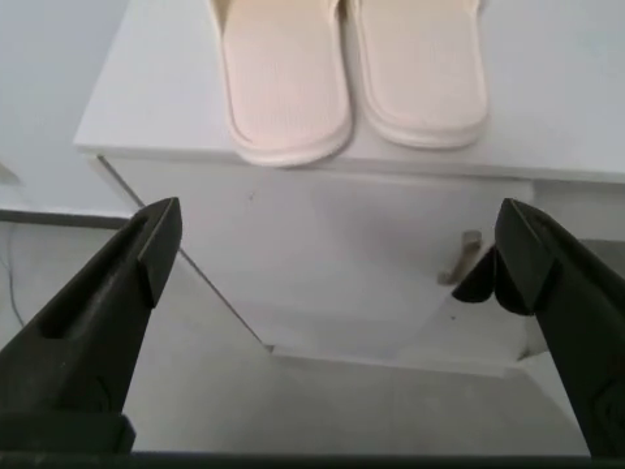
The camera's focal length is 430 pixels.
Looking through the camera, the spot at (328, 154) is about 28 cm away.
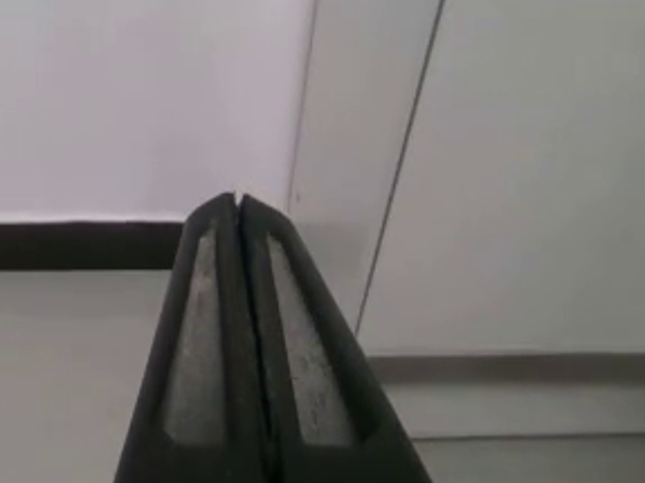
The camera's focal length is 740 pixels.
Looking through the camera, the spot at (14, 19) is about 63 cm away.
